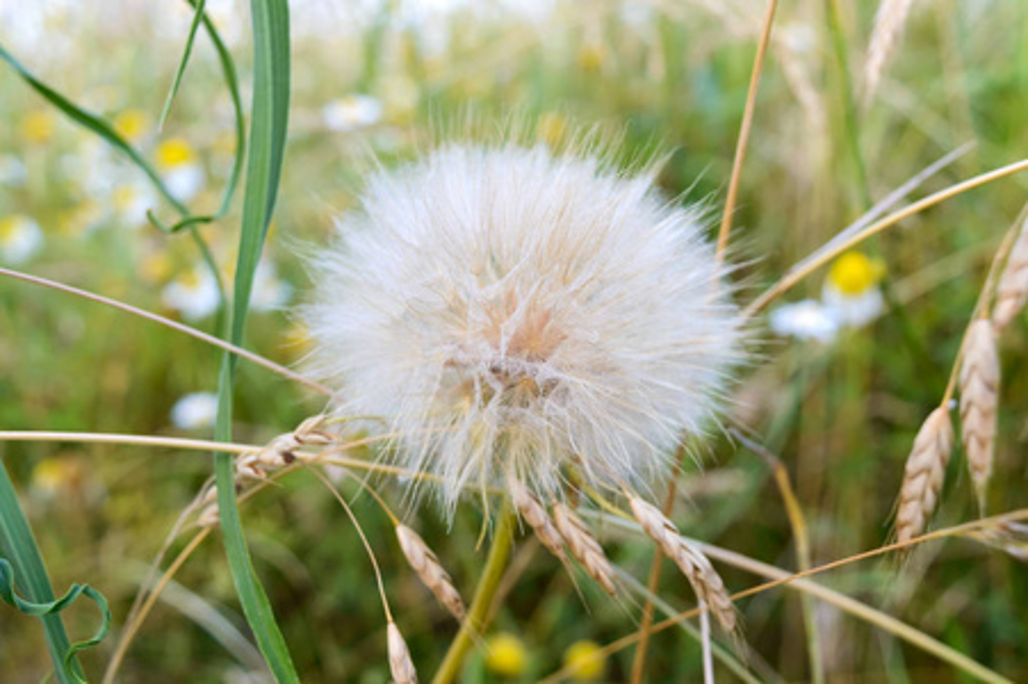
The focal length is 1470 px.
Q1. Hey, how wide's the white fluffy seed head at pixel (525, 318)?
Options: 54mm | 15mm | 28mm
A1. 54mm

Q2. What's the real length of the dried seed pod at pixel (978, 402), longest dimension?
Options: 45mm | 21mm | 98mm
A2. 21mm

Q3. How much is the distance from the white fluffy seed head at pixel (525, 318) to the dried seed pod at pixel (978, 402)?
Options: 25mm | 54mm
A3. 54mm

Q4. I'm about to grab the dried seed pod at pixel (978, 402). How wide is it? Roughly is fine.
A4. 4mm.

